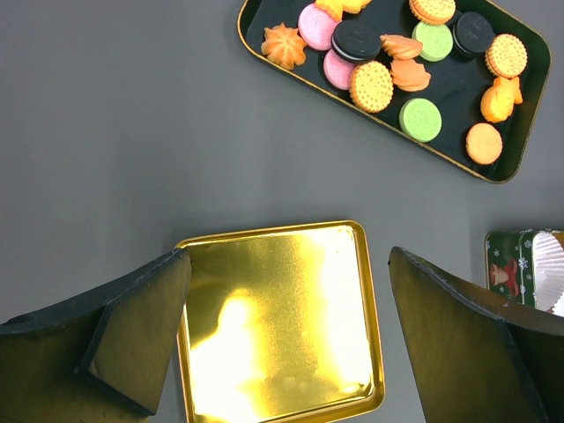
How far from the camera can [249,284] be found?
30.5cm

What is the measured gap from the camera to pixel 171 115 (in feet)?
0.984

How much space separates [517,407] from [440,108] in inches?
13.54

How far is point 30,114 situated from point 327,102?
255 mm

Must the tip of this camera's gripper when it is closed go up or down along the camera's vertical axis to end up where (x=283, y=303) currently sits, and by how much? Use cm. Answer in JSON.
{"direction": "down", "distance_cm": 6.3}

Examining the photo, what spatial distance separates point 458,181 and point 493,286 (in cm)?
11.6

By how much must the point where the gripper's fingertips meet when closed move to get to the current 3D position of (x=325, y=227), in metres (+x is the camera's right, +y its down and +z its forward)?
(0.035, -0.004, 0.174)

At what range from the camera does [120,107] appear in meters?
0.291

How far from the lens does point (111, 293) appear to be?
0.094 meters

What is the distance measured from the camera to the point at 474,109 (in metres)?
0.367

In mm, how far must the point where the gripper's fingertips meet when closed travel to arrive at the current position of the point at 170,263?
49

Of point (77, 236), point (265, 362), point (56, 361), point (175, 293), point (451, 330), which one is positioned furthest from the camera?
point (265, 362)

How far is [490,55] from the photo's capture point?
0.364 meters

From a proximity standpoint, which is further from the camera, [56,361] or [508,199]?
[508,199]

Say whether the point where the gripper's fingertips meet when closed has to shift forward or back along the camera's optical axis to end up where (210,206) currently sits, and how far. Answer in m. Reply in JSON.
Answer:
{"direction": "forward", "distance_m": 0.154}

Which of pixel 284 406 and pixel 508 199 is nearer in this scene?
pixel 284 406

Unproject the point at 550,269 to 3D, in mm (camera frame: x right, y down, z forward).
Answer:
(265, 57, 342)

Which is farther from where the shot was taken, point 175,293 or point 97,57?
point 97,57

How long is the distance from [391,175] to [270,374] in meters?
0.221

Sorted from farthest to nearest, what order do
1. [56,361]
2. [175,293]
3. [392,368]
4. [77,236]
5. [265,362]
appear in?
1. [392,368]
2. [265,362]
3. [77,236]
4. [175,293]
5. [56,361]

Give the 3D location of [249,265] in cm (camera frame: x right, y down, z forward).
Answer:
(-3.3, 4.8, 30.6)

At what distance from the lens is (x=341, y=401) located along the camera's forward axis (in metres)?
0.317

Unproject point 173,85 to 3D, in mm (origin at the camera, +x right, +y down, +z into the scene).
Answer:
(-100, -112, 302)

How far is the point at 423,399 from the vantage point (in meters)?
0.112

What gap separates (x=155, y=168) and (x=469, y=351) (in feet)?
0.895

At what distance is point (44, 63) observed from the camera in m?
0.280

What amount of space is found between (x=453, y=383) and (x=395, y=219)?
262 millimetres
